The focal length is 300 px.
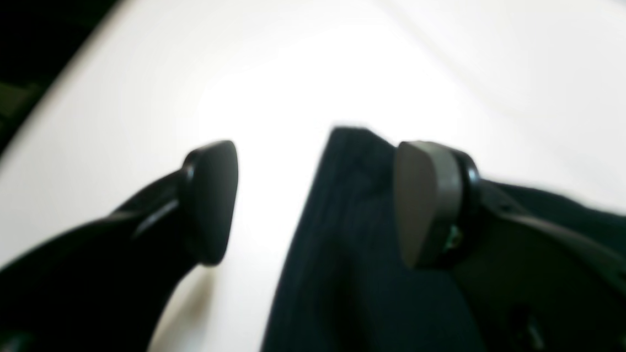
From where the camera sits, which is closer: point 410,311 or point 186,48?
point 410,311

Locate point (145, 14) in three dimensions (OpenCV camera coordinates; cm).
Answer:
(-15.5, -14.9, 28.0)

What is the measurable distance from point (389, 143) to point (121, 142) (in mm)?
203

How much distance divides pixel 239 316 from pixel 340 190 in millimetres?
104

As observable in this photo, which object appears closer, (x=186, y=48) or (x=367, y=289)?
(x=367, y=289)

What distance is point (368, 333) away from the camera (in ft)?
0.584

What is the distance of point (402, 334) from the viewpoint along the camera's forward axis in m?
0.178

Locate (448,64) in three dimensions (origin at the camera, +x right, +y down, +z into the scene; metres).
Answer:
(0.125, -0.103, 0.274)

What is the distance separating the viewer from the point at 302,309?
182 millimetres

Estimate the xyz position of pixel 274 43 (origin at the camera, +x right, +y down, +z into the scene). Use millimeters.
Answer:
(-35, -120, 274)

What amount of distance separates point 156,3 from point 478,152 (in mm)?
319

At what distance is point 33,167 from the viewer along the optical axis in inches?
8.38

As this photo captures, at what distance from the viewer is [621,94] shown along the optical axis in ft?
0.886

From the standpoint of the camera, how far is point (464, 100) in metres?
0.258

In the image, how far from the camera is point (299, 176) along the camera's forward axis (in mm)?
220

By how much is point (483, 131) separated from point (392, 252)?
13.3 cm

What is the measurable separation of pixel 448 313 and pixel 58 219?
25.8 cm

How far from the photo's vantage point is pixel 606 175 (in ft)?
0.761

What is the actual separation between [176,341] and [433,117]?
0.241 metres

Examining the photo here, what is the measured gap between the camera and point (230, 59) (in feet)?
0.864
